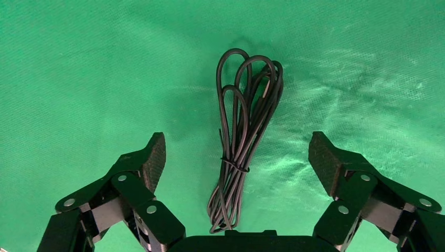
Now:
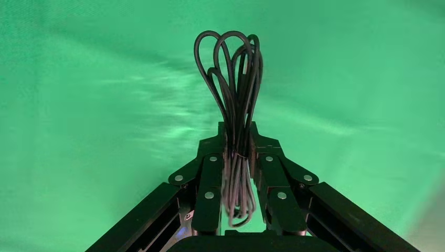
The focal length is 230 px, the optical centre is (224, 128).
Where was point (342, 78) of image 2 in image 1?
out of view
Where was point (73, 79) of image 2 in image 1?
[149, 79]
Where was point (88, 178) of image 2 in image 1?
hidden
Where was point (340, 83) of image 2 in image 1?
out of view
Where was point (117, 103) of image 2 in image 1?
[205, 117]
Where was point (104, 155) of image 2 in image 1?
[178, 182]
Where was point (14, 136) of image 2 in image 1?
[71, 148]
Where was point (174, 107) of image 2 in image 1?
[285, 129]
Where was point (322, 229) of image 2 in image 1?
on the gripper
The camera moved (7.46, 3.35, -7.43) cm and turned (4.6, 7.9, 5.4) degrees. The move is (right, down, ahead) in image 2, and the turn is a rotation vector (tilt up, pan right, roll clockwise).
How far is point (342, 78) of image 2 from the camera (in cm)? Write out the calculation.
Match in image 1: out of view, so can't triangulate
Depth by eye ≈ 25.2 cm
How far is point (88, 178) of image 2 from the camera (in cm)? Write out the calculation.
Match in image 1: hidden, so can't triangulate
Depth by eye ≈ 25.9 cm
